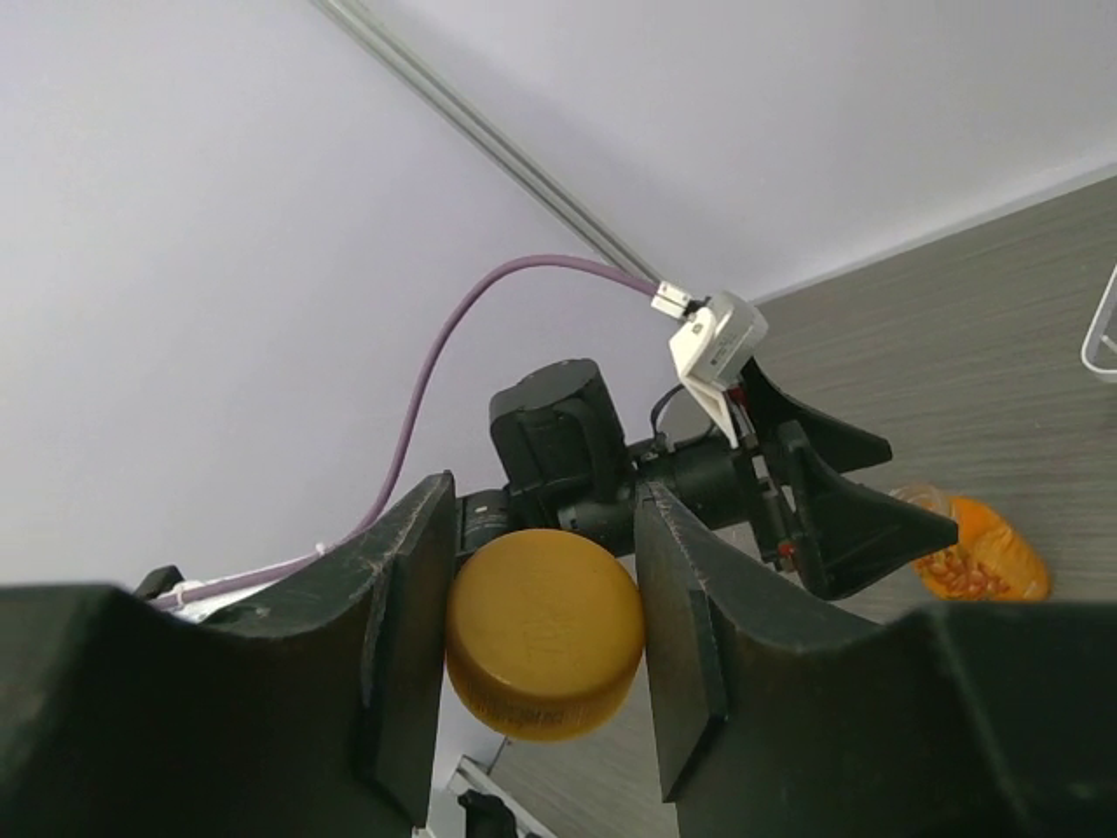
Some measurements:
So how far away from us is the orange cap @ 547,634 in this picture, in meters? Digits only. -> 0.12
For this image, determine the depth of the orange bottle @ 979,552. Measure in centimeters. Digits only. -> 41
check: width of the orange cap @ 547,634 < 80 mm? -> yep
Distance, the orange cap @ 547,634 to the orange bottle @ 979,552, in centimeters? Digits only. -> 39
